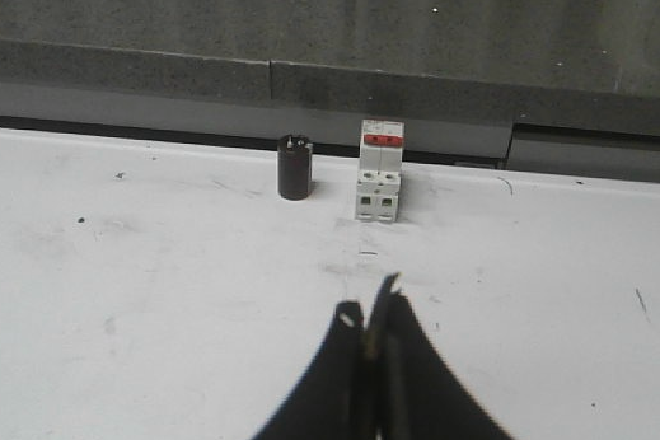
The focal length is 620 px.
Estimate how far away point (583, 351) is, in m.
0.434
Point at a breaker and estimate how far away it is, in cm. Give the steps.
Position in the image: (383, 136)
Endpoints: (375, 219), (383, 121)
Apparent size = √((383 - 375)² + (219 - 121)²) = 98 px
True size ≈ 8.3 cm
Distance = focal length × true size / apparent size = 620 × 8.3 / 98 = 52.5 cm
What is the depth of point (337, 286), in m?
0.469
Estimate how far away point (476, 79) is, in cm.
55.2
